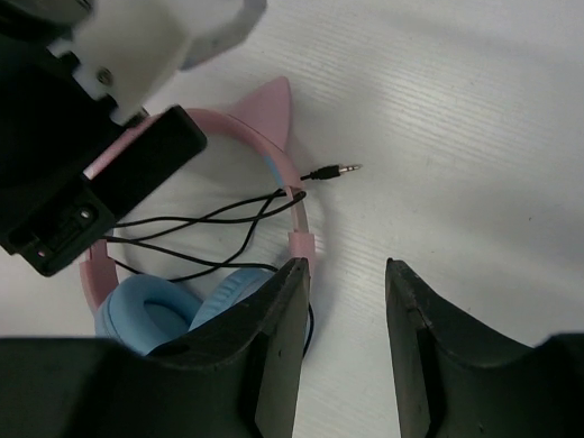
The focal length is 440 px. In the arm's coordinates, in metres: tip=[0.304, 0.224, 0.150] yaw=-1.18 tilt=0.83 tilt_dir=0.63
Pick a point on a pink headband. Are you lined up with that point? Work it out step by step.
Pink headband: pixel (261, 118)
Where the gripper would land if lowered straight down: (405, 224)
Error right in the picture ≈ -0.102 m
Error up in the picture ≈ 0.073 m
Picture right, in the arm's axes = (cos(yaw), sin(yaw)) = (cos(-1.18), sin(-1.18)) = (0.381, -0.925)
Picture up, in the arm's axes = (-sin(yaw), cos(yaw)) = (0.925, 0.381)
Move = error right × picture right + error up × picture up = -0.102 × (0.381, -0.925) + 0.073 × (0.925, 0.381) = (0.029, 0.122) m
New position = tip + move = (0.304, 0.224) + (0.029, 0.122) = (0.333, 0.346) m
Distance to move = √(0.029² + 0.122²) = 0.125 m
Lined up (within 0.02 m)? 0.125 ≥ 0.02, so no
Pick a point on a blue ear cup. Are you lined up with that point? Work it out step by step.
Blue ear cup: pixel (148, 311)
Where the gripper would land if lowered straight down: (405, 224)
Error right in the picture ≈ -0.164 m
Error up in the picture ≈ -0.057 m
Picture right, in the arm's axes = (cos(yaw), sin(yaw)) = (cos(-1.18), sin(-1.18)) = (0.381, -0.925)
Picture up, in the arm's axes = (-sin(yaw), cos(yaw)) = (0.925, 0.381)
Move = error right × picture right + error up × picture up = -0.164 × (0.381, -0.925) + (-0.057) × (0.925, 0.381) = (-0.115, 0.130) m
New position = tip + move = (0.304, 0.224) + (-0.115, 0.130) = (0.189, 0.354) m
Distance to move = √((-0.115)² + 0.130²) = 0.174 m
Lined up (within 0.02 m)? 0.174 ≥ 0.02, so no
